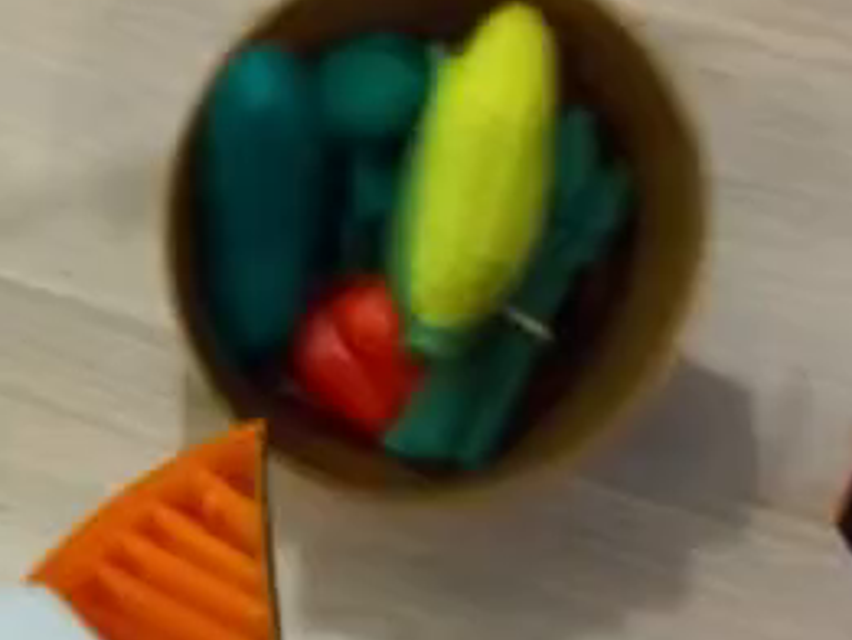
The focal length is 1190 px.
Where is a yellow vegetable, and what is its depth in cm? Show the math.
Pixel: (471, 210)
Endpoints: (412, 166), (547, 195)
Size in the image = sqrt((547 - 412)^2 + (195 - 166)^2) = 138 px
Real size ≈ 3.7 cm
Distance = focal length * real size / size in the image = 1190 * 3.7 / 138 = 31.9 cm
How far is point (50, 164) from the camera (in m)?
0.419
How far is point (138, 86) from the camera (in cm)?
41.7
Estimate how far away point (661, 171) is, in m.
0.334
